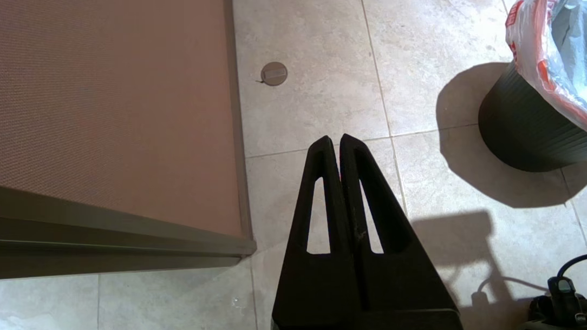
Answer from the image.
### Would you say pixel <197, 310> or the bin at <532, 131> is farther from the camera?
pixel <197, 310>

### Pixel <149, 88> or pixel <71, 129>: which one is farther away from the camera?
pixel <149, 88>

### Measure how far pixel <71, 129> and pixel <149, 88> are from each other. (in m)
0.13

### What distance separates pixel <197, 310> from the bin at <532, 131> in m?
0.65

